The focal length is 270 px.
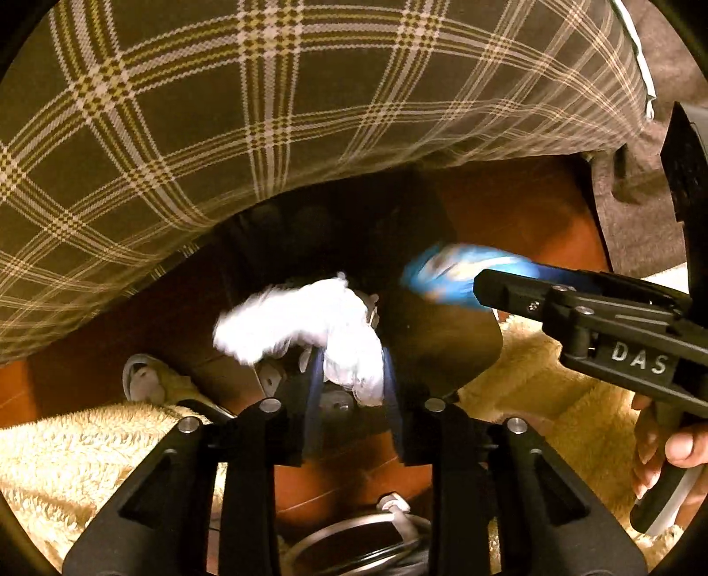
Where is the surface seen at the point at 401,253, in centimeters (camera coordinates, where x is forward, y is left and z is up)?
(22.3, -3.8, 2.6)

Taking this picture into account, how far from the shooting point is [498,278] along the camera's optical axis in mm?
107

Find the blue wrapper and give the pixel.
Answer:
[442,273]

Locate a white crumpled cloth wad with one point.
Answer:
(305, 328)

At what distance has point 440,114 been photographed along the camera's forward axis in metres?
0.097

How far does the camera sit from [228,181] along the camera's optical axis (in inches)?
3.38

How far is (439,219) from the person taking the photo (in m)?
0.229

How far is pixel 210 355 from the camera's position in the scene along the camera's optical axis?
0.323 meters

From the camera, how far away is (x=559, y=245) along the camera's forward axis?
0.547 m

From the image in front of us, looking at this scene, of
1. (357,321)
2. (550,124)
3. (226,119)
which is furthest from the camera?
(550,124)

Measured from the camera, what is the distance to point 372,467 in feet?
1.172

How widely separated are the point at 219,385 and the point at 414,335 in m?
0.272

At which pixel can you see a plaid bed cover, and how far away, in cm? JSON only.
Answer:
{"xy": [265, 110], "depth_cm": 6.1}

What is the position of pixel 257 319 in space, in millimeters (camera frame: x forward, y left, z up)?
(110, 41, -14)

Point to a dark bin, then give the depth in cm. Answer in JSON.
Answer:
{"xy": [442, 336], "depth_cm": 20.9}

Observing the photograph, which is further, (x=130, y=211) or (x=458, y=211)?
(x=458, y=211)

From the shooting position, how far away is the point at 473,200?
1.612 feet

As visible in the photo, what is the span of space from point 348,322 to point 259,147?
0.070 metres

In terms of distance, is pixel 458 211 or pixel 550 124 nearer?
pixel 550 124

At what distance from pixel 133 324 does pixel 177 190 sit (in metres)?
0.363

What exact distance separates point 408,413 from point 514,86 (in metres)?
0.141
